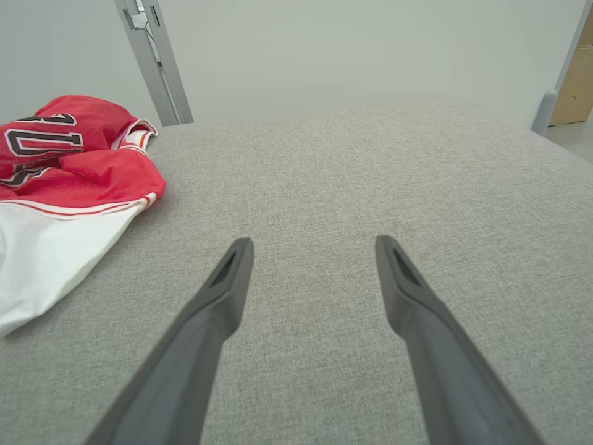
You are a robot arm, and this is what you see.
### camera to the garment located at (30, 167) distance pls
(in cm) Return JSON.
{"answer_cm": 29.7}

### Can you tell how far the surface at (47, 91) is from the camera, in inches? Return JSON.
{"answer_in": 25.9}

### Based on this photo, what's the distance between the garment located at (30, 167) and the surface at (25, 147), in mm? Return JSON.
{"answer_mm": 25}

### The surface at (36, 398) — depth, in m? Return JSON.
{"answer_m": 0.162}

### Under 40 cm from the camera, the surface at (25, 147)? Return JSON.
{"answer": true}

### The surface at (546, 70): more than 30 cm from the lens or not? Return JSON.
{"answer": true}

